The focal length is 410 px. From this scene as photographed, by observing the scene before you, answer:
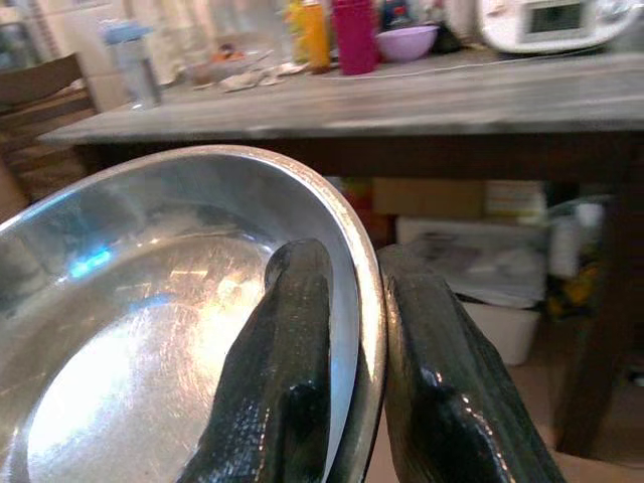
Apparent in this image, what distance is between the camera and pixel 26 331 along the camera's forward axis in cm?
16.2

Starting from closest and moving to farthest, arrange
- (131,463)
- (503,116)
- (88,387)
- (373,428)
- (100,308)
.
(373,428) → (131,463) → (88,387) → (100,308) → (503,116)

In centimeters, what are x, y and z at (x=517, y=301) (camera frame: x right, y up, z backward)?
(40.9, -13.9, -85.9)

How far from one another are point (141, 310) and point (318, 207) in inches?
3.64

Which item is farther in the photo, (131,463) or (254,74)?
(254,74)

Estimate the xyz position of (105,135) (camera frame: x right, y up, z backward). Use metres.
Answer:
(-0.437, 0.200, -0.815)

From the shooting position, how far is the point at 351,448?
0.07 metres

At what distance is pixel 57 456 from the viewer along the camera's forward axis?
127mm

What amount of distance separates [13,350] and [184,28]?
111.4cm

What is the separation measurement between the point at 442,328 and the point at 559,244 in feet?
3.22

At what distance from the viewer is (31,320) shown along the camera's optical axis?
0.17 meters

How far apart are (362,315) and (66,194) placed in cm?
15.2

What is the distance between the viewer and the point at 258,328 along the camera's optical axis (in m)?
0.07

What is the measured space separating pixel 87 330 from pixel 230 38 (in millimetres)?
1106

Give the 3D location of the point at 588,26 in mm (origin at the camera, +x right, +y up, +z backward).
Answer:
(469, 370, -726)

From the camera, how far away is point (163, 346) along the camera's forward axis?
0.15 meters

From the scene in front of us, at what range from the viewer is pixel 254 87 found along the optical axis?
923 millimetres

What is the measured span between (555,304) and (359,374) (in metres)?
0.92

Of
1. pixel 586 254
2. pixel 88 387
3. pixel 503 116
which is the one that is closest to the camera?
pixel 88 387

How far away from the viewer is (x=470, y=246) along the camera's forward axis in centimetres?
99.5

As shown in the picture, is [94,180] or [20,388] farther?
[94,180]

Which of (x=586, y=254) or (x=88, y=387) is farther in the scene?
(x=586, y=254)

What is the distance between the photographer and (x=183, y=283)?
163mm
